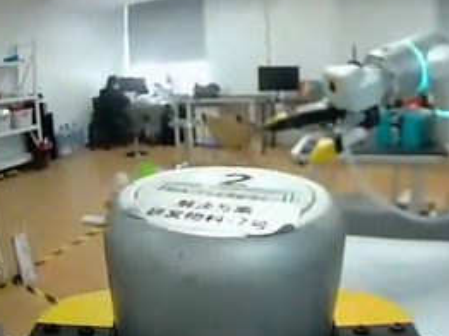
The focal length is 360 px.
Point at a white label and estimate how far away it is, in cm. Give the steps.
Pixel: (194, 210)
Edges: (139, 211), (300, 211)
Span in pixels = 300 - 139 = 161 px
Actual span: about 3.3 cm
Distance from the camera = focal length * actual span / span in pixels = 360 * 3.3 / 161 = 7.4 cm
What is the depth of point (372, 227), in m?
0.741
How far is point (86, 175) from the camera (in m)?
4.086
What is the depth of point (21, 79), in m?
4.410
